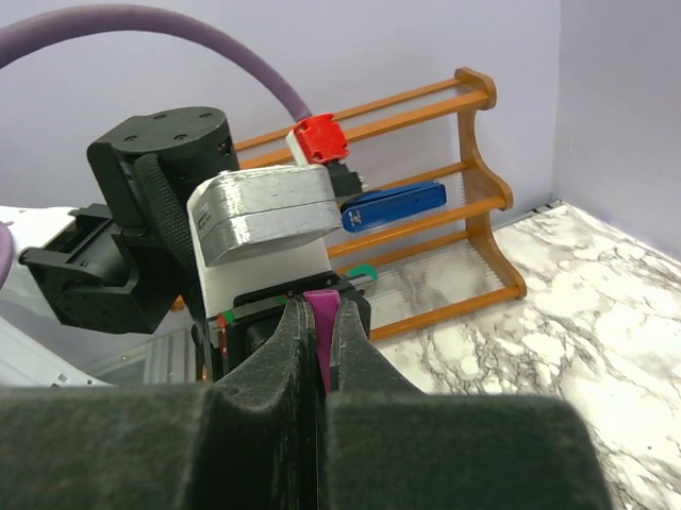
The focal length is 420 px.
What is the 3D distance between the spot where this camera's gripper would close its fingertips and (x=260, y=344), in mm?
28

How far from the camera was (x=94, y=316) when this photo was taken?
239 millimetres

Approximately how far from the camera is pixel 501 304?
1.946ft

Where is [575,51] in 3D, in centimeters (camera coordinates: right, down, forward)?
(37.2, -33.3, 66.3)

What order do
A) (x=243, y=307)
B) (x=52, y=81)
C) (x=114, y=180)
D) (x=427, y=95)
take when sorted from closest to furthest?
(x=243, y=307) < (x=114, y=180) < (x=52, y=81) < (x=427, y=95)

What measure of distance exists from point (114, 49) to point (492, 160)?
63.4 cm

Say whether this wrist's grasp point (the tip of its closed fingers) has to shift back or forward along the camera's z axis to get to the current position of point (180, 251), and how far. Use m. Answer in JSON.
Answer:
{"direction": "forward", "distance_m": 0.056}

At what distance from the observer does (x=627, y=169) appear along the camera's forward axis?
0.65 meters

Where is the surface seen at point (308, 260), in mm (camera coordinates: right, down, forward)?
(-15, 1, 173)

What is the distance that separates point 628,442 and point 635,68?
0.50m

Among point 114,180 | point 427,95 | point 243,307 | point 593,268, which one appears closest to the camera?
point 243,307

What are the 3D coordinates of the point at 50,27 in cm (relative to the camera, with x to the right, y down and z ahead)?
(-8.0, -6.3, 11.3)

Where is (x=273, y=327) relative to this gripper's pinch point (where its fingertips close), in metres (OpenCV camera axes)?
(-0.021, 0.007, 0.009)

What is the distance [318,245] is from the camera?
173mm

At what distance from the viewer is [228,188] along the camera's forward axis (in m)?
0.13

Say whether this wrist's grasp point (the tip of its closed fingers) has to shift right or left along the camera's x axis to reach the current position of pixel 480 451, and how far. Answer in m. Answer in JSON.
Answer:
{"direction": "right", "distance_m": 0.016}

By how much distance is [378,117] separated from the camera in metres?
0.65

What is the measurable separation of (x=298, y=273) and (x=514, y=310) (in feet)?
1.59

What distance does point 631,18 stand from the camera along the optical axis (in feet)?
1.82

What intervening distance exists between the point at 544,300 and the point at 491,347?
11.2 centimetres

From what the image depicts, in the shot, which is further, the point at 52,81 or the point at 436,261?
the point at 436,261

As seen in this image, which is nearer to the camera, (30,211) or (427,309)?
(30,211)

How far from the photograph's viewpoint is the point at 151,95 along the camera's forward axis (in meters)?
0.56

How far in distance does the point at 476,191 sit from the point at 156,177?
20.87 inches

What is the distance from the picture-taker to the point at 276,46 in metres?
0.58

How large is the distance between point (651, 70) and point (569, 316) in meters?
0.35

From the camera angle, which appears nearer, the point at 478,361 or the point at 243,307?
the point at 243,307
